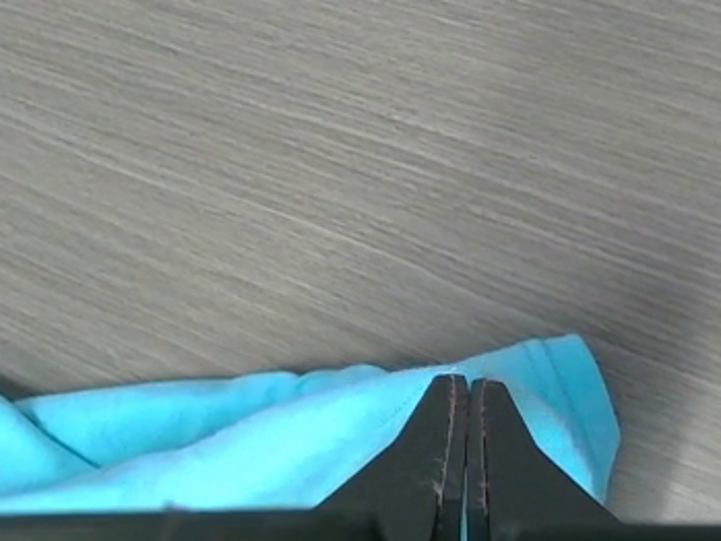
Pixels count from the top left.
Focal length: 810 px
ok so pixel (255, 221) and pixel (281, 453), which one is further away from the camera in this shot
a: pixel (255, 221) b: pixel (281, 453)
a
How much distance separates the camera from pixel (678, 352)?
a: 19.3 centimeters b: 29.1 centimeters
b
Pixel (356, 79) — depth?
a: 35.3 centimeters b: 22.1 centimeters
a
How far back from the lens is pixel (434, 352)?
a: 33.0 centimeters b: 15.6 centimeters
a
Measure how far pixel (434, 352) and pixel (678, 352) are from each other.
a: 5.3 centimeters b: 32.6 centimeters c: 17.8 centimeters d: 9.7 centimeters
d
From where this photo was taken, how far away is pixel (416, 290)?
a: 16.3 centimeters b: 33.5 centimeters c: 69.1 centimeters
b
